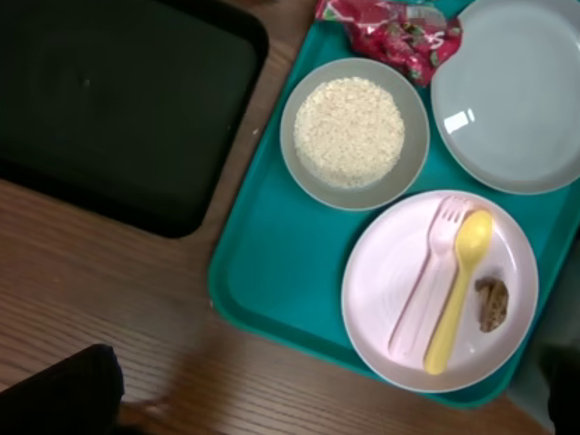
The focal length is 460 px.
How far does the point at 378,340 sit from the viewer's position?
41.7 centimetres

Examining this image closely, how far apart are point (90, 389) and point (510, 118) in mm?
416

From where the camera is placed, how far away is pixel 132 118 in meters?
0.393

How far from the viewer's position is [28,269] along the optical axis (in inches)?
15.90

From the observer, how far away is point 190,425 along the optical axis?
423mm

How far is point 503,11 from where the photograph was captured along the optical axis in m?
0.390

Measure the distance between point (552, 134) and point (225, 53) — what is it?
310mm

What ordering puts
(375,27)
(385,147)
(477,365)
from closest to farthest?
(375,27) → (385,147) → (477,365)

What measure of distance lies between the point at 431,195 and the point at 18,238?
35.1 cm

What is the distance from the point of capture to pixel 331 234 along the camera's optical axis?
0.409 m

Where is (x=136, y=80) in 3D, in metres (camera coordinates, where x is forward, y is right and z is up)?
(0.390, -0.126, 0.114)

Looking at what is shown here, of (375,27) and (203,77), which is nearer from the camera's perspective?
(375,27)

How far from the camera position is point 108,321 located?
1.347 feet

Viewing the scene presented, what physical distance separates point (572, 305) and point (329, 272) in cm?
22.1

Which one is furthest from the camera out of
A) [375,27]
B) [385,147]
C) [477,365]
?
[477,365]

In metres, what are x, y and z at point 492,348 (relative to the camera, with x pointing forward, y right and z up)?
(0.416, 0.193, -0.125)

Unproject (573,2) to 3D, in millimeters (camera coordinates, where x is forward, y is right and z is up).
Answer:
(383, 258, 196)

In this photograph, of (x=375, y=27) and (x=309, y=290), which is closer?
(x=375, y=27)

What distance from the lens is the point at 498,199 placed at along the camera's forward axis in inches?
16.23

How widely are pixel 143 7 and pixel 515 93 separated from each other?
0.335 m

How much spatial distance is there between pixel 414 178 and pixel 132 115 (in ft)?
0.792

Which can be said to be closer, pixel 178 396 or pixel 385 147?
pixel 385 147

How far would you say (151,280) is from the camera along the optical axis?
0.409m
